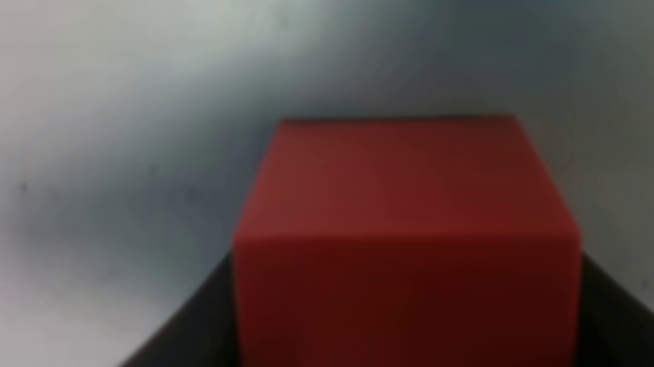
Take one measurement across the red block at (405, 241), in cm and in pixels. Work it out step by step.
Physical size: about 4.6 cm
Opposite edges: (234, 241), (579, 241)
Size in pixels = 579 - 234 = 345 px
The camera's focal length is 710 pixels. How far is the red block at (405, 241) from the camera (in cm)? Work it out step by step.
Depth = focal length * physical size / size in pixels = 710 * 4.6 / 345 = 9.5 cm
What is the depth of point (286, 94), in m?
0.127
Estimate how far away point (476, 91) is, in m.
0.125
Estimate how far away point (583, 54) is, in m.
0.122
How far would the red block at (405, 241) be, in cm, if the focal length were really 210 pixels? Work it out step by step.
Depth = focal length * physical size / size in pixels = 210 * 4.6 / 345 = 2.8 cm
